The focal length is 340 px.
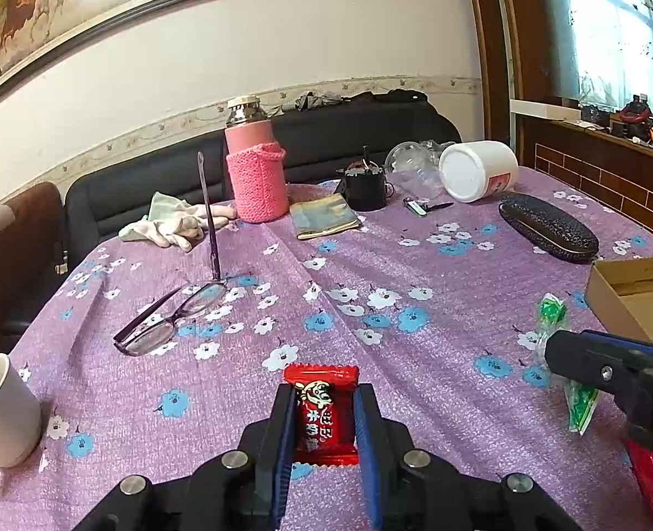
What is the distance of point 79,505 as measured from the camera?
0.13m

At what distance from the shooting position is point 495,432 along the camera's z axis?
156 millimetres

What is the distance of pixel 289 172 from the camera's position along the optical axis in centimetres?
136.8

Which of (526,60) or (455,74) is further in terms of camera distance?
(455,74)

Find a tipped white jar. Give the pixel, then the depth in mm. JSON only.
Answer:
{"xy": [479, 169], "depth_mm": 413}

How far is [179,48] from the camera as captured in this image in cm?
124.7

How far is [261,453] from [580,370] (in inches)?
4.68

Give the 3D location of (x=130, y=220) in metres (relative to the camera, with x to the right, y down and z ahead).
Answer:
(-0.841, -0.214, 1.277)

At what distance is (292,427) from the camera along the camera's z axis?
0.10 metres

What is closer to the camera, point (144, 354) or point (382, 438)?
point (382, 438)

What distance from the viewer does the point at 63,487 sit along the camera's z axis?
137 millimetres

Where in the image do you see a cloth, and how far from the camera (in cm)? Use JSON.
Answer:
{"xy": [169, 224], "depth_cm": 46.4}

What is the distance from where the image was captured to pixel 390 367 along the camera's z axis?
211 mm

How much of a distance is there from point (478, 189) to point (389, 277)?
0.750ft

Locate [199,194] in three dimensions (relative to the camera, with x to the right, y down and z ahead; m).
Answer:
(-0.521, -0.305, 1.319)

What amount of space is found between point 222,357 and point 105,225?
4.505 feet

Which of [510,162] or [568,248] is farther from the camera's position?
[510,162]

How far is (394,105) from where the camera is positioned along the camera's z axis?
1402 mm

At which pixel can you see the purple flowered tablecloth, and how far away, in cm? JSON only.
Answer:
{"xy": [328, 287], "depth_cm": 30.1}

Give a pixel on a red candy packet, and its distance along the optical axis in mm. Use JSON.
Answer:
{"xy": [325, 417], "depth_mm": 106}

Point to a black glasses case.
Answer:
(548, 229)

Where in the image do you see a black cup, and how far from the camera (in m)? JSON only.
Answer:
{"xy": [364, 188], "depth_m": 0.469}

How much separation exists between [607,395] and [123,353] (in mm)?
384
